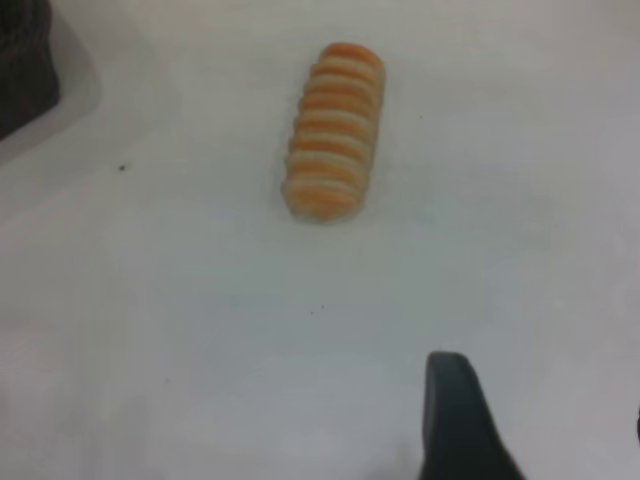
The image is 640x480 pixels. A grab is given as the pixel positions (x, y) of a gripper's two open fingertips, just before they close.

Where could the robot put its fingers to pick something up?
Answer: [[282, 128], [389, 145]]

